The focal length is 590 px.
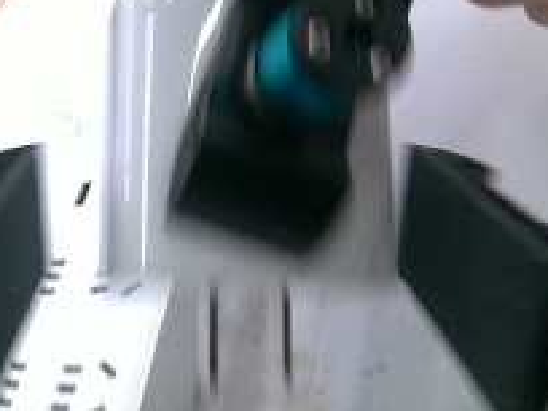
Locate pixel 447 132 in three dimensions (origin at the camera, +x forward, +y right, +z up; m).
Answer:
(0.229, 0.062, 0.027)

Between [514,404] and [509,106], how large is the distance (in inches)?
6.48

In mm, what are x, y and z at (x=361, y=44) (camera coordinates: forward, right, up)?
(101, 14, 27)

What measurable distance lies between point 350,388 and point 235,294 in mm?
55

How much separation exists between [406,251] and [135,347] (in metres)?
0.106

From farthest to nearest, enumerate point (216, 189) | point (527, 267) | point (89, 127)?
point (89, 127) → point (216, 189) → point (527, 267)

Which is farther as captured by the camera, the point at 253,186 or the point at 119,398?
the point at 119,398

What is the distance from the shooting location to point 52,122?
13.56 inches

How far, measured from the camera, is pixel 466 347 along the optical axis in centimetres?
9.3

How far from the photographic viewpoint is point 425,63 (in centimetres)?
25.5

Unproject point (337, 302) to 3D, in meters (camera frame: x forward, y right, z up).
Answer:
(0.202, 0.020, -0.032)

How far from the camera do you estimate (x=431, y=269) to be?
10.1 cm

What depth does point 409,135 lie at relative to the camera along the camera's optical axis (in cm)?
23.4

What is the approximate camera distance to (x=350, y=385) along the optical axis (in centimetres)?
18.4

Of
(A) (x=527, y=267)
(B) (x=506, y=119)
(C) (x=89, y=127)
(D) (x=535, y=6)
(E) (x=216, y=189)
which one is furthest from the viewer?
(C) (x=89, y=127)

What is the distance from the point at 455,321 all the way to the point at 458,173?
2.3cm

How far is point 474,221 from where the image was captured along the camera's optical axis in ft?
0.294

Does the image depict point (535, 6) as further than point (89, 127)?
No

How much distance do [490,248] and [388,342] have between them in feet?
0.352

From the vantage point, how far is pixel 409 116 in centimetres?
24.1

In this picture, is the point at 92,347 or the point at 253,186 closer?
the point at 253,186

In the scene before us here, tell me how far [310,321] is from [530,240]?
0.127 meters

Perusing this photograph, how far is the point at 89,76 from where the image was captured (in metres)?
0.360
